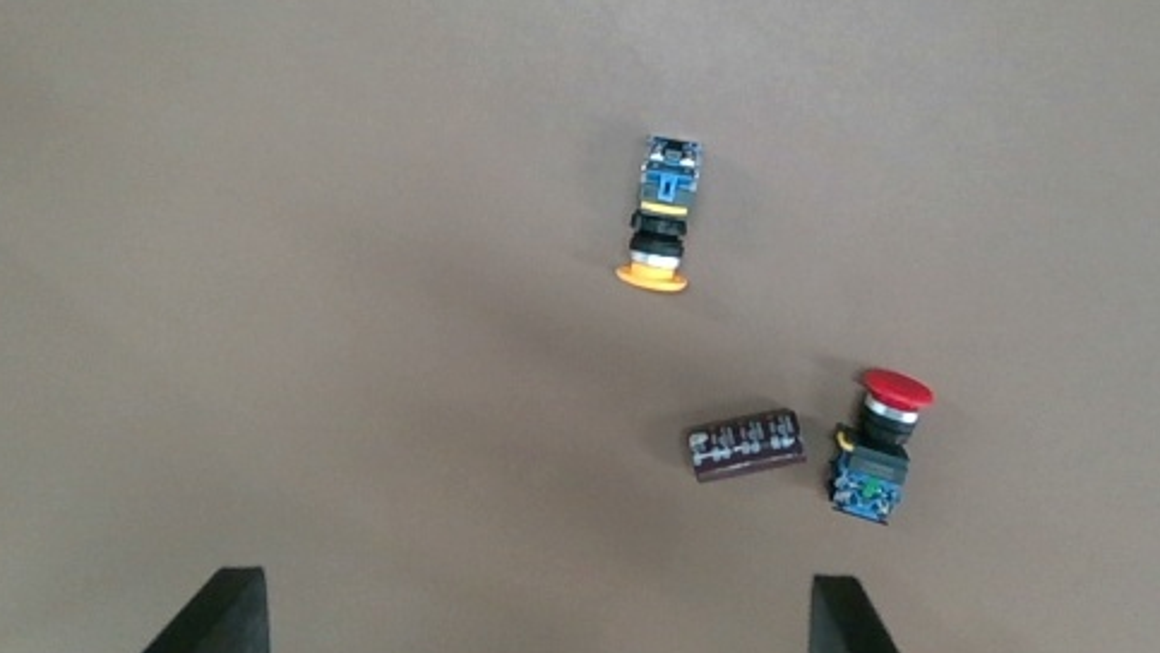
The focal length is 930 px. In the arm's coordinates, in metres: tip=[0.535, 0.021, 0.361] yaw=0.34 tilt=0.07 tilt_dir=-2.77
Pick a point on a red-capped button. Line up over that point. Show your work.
Red-capped button: at (887, 387)
Where the gripper would land: (630, 290)
Offset right in the picture ≈ 0.139 m
Offset up in the picture ≈ -0.050 m
Picture right, in the arm's axes = (cos(yaw), sin(yaw)) = (cos(0.34), sin(0.34)) = (0.943, 0.333)
Picture up, in the arm's axes = (-sin(yaw), cos(yaw)) = (-0.333, 0.943)
Move = offset right × picture right + offset up × picture up = 0.139 × (0.943, 0.333) + (-0.050) × (-0.333, 0.943) = (0.148, -0.001) m
Target = tip + move = (0.535, 0.021) + (0.148, -0.001) = (0.683, 0.020) m
Distance to move = √(0.148² + (-0.001)²) = 0.148 m
Lined up to begin with (within 0.02 m)? 0.148 ≥ 0.02, so no
